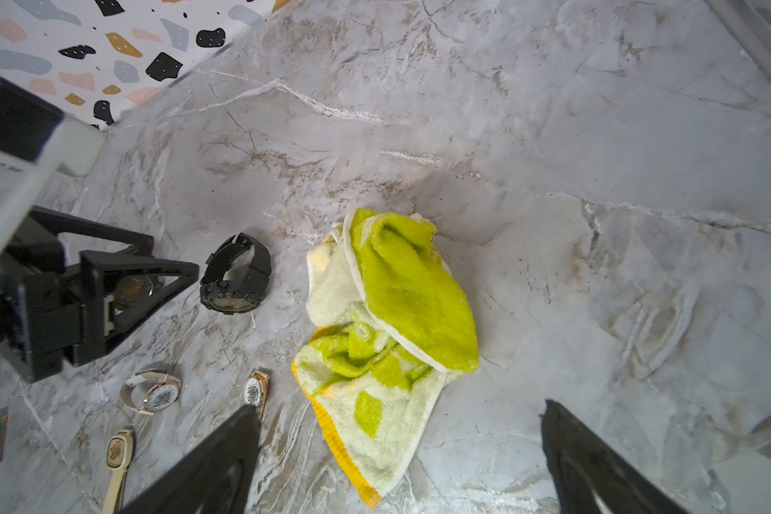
Fingertips: closer than 4 in to the black watch at (229,296)? no
Sideways move to line up with the cloth at (392,343), please. Use a full sentence. Measured sideways from the fingers, the position of the cloth at (392,343) is 0.4 in to the left.
Teleop check — nudging the hand 10 in forward, would it still be short of the cloth at (392,343)? no
